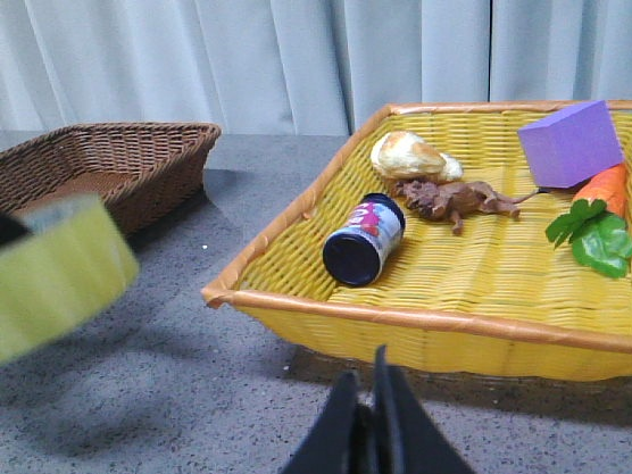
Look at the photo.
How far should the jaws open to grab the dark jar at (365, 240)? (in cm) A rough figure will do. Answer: 4
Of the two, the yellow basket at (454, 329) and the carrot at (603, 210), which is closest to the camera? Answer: yellow basket
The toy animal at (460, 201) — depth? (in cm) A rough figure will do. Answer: 51
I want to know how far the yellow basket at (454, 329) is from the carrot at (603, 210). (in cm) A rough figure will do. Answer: 22
